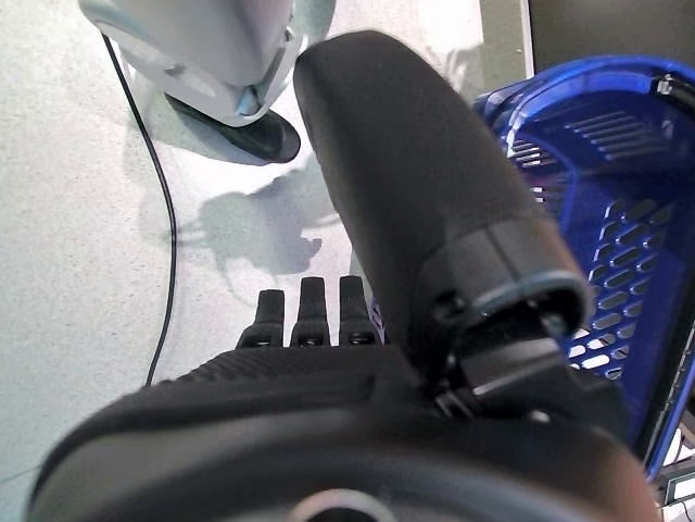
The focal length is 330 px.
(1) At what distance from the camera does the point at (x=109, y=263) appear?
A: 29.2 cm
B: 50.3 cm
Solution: B
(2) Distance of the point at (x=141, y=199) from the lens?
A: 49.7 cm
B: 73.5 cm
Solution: A
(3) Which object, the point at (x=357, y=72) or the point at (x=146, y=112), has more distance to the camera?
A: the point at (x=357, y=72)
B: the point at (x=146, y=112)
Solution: B
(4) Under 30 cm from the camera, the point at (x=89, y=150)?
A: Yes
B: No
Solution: B
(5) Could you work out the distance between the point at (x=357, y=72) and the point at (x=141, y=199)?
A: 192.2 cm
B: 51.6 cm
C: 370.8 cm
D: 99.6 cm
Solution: B
